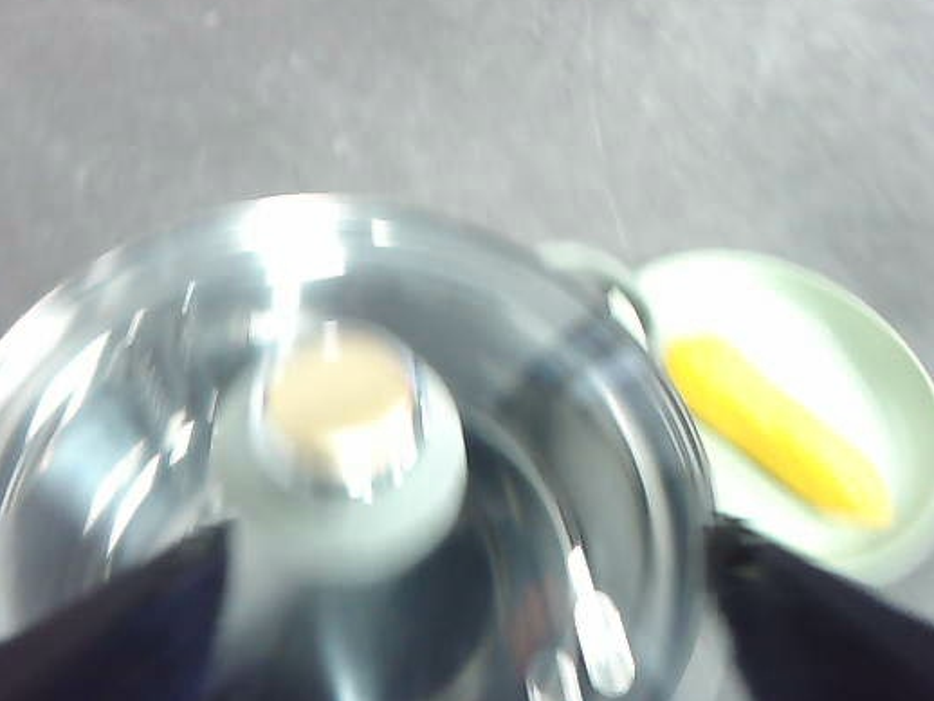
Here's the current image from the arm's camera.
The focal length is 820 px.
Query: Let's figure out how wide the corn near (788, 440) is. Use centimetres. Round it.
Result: 4 cm wide.
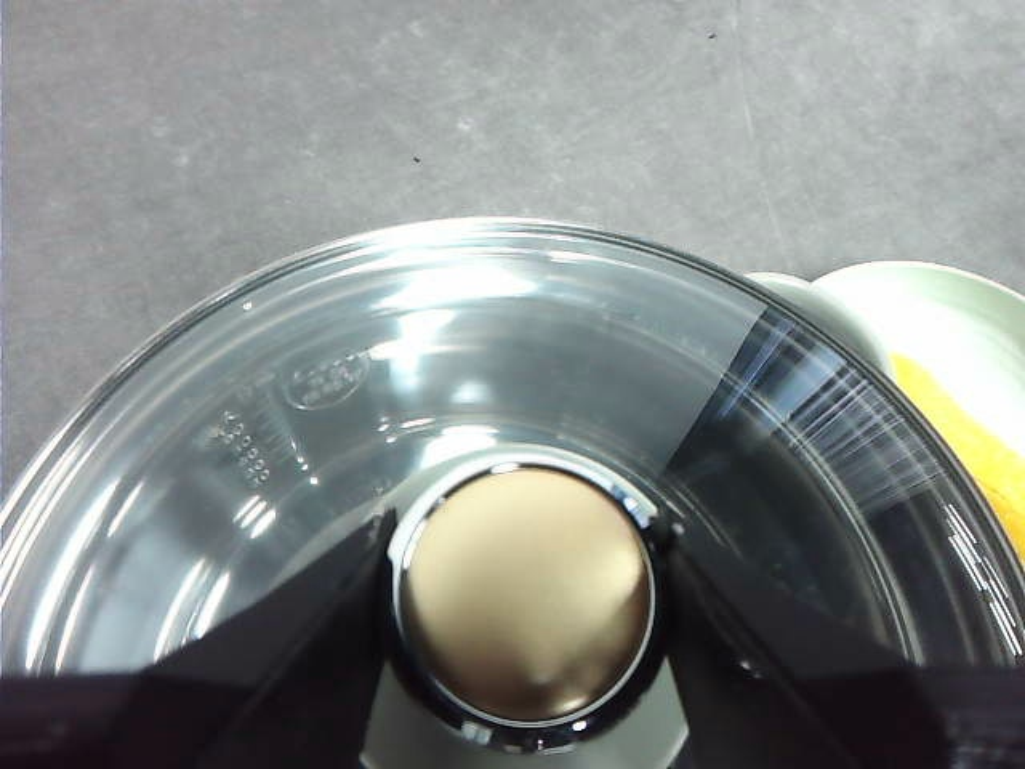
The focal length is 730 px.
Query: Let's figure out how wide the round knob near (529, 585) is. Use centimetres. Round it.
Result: 4 cm wide.
